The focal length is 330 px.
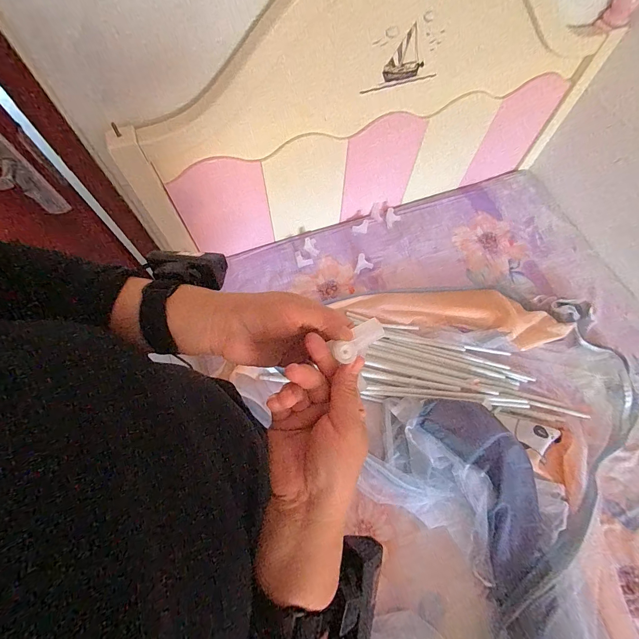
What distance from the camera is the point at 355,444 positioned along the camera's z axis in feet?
0.789

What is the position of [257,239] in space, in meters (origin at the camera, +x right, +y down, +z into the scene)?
(-0.203, -0.262, 1.079)

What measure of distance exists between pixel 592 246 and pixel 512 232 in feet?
1.014

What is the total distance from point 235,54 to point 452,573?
3.962 ft

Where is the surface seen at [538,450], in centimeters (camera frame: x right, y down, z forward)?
(54.9, 32.9, 82.6)

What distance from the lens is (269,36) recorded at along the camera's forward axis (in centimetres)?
59.9

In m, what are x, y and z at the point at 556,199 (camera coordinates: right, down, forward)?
(0.889, -0.449, 1.233)

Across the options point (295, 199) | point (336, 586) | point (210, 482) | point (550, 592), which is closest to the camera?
point (336, 586)

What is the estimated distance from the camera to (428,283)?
105.6 cm

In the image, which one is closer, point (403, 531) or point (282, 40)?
point (282, 40)

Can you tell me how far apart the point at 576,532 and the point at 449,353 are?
481mm

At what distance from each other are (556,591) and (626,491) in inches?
13.70

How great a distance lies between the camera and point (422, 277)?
3.513 ft

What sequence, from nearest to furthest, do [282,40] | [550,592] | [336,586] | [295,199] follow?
1. [336,586]
2. [282,40]
3. [550,592]
4. [295,199]

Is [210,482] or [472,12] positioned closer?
[210,482]

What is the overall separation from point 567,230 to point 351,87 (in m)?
0.962

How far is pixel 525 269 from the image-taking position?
1097mm

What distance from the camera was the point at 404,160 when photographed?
1038 mm

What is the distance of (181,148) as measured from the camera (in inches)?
28.69

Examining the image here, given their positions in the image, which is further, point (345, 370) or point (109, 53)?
point (109, 53)

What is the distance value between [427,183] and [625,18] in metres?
0.603

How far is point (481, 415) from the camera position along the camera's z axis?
2.586 feet

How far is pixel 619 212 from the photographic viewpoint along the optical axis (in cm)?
111.6
